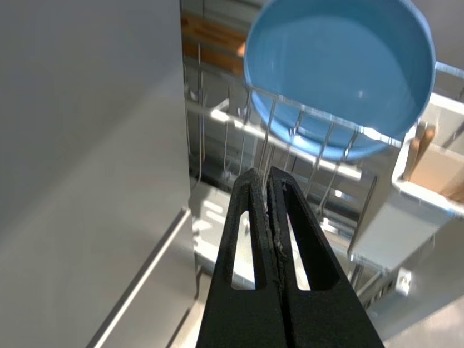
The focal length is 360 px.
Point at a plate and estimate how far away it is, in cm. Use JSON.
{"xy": [339, 71], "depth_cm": 42.3}
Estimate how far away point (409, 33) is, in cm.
35.6
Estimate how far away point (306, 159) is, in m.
0.49
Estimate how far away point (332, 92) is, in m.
0.44
